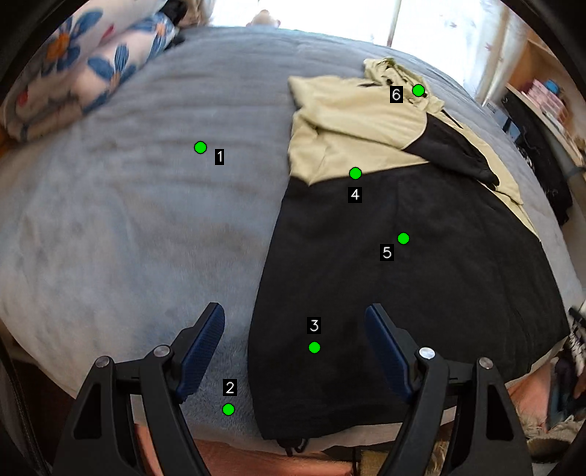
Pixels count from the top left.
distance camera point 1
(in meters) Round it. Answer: 0.23 m
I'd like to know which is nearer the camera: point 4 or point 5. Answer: Point 5
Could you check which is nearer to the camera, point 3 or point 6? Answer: Point 3
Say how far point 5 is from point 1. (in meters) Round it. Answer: 0.24 m
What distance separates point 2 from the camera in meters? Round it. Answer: 0.12 m
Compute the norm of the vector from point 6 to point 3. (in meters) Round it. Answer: 0.66 m
